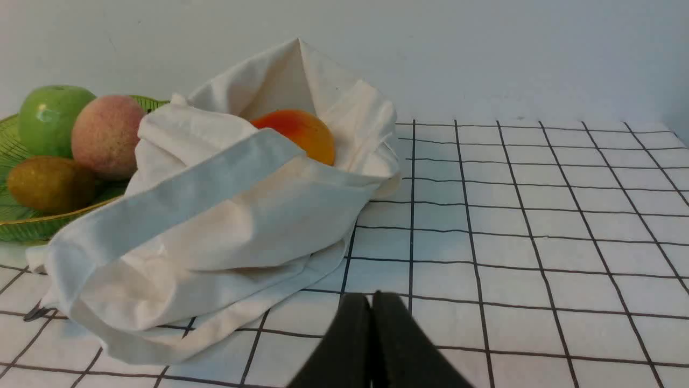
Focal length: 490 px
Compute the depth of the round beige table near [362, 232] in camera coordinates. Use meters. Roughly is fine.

I can't answer that: there isn't a round beige table in the photo.

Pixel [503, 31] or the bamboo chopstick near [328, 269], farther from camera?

I don't see a bamboo chopstick.

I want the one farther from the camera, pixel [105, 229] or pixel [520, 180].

Pixel [520, 180].

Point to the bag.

[215, 226]

